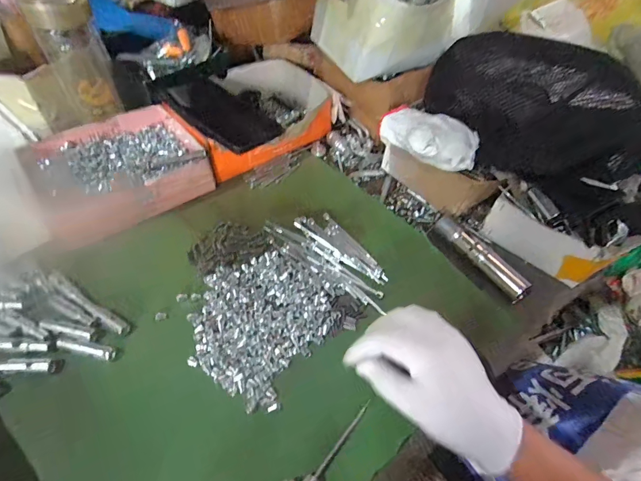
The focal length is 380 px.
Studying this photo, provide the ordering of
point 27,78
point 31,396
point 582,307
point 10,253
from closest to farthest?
1. point 31,396
2. point 10,253
3. point 27,78
4. point 582,307

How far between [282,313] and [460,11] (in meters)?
1.404

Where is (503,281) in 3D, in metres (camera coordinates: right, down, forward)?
(0.196, 0.043, 0.400)

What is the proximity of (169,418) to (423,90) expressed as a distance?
46.6cm

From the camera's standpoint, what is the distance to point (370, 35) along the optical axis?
0.430 metres

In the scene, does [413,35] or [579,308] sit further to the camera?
[579,308]

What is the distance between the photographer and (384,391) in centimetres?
29.8

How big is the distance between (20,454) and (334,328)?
0.265 m

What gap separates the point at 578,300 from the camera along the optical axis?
812 mm

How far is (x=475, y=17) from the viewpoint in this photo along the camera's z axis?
142.9cm

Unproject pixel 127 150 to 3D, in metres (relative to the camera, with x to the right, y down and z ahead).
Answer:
(-0.242, -0.114, 0.492)

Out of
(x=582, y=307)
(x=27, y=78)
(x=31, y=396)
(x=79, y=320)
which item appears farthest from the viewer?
(x=582, y=307)

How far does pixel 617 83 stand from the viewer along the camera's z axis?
0.373 metres

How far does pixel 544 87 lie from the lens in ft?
1.310

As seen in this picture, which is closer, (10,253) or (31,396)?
(31,396)

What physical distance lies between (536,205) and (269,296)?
306mm

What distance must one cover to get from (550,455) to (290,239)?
0.303 meters

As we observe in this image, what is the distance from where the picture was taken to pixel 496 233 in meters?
0.444

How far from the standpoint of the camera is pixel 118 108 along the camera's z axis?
1.666ft

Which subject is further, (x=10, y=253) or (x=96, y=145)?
(x=96, y=145)

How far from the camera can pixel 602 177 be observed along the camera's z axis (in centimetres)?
39.7

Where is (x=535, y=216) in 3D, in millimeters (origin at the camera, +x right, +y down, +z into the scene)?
(237, -26, 411)

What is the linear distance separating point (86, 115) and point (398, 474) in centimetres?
52.8
